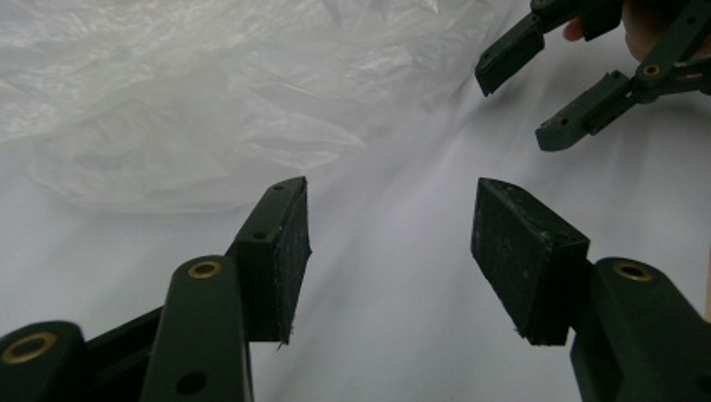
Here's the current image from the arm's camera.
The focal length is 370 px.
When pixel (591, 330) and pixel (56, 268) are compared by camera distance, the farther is pixel (56, 268).
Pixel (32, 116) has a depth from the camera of one hundred sixty-three millimetres.
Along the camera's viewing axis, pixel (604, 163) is two hundred fifteen millimetres out.
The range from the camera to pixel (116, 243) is one hundred forty-eight millimetres.
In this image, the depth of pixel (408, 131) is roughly two hundred two millimetres.
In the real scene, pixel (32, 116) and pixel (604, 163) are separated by two hundred ninety-nine millimetres, point to point.
